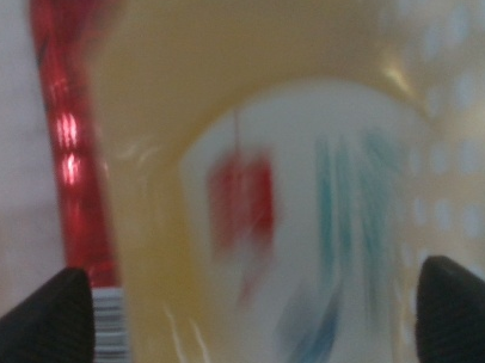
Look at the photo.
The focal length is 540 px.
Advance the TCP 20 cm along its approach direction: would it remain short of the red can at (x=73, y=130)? No
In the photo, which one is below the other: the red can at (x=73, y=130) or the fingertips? The fingertips
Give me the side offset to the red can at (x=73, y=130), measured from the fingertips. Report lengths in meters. Left 0.069 m
